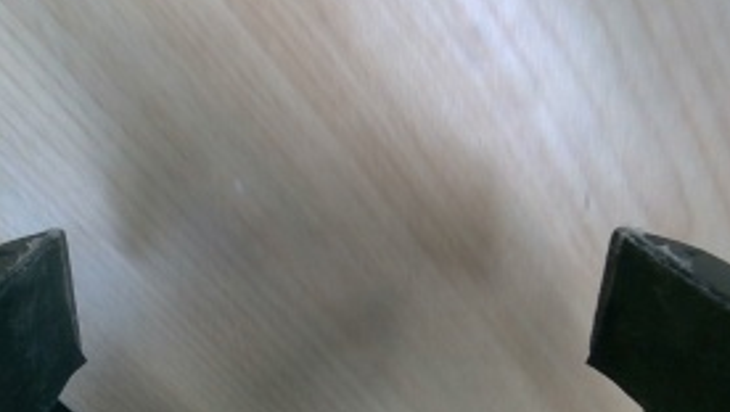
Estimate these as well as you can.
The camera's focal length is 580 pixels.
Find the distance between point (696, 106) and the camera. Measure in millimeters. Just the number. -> 104
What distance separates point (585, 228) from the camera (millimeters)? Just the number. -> 108
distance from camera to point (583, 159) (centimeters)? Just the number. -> 10.4
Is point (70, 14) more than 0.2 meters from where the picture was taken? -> No.
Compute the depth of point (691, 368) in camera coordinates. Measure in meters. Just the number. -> 0.073
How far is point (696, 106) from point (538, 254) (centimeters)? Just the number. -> 3.6
